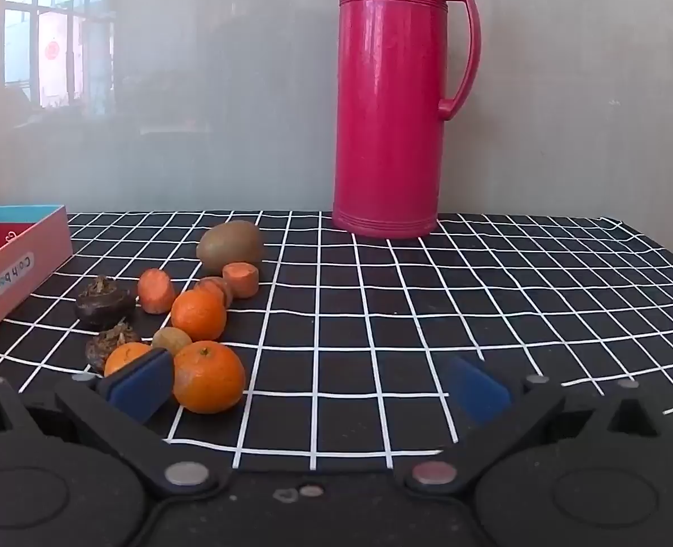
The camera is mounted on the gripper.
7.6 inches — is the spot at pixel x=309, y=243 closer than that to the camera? no
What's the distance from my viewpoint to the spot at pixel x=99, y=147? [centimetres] 53.8 centimetres
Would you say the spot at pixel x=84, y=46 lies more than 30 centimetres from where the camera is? yes
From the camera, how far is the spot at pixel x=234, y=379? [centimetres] 21.6 centimetres
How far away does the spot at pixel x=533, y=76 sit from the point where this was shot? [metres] 0.523 metres
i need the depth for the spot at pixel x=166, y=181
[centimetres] 56.7 centimetres
